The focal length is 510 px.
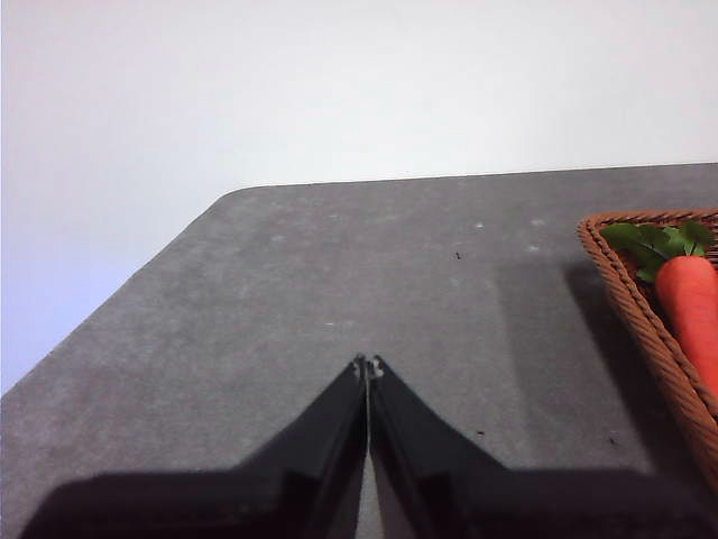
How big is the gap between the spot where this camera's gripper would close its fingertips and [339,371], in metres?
0.235

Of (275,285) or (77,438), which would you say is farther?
(275,285)

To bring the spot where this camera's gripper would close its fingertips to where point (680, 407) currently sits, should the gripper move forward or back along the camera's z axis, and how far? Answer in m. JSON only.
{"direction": "forward", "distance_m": 0.100}

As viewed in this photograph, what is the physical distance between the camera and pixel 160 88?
740 mm

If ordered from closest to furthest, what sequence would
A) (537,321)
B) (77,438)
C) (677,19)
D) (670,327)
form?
(77,438) → (670,327) → (537,321) → (677,19)

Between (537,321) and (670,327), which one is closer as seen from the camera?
(670,327)

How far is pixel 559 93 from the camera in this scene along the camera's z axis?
69.5 centimetres

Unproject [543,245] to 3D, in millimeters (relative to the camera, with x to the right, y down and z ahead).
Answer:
(180, -25, 520)

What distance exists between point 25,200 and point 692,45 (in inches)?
39.56

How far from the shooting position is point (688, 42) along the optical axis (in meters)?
0.656

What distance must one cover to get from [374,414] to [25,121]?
0.884 m

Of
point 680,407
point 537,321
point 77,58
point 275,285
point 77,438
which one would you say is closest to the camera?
point 680,407

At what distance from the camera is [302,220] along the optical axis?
645 mm

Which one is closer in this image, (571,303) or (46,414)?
(46,414)

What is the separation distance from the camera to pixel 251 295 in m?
0.474

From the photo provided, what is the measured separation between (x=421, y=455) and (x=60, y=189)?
35.57 inches

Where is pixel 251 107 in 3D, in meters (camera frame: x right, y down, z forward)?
(-0.167, -0.236, 0.740)

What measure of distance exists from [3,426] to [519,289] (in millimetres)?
400

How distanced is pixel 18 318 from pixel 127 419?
75.4 centimetres

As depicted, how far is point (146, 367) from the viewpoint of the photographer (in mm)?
385

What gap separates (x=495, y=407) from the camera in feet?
1.050

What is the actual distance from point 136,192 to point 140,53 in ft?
0.685

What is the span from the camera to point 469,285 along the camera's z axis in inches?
18.03

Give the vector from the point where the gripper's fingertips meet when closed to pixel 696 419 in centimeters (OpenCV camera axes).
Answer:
(14.2, 3.8, 8.8)

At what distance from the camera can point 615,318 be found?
1.302 feet

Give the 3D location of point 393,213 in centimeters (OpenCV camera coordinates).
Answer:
(3.3, -7.1, 64.3)

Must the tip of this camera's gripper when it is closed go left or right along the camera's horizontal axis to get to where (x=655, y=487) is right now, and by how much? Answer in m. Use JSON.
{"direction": "right", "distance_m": 0.031}
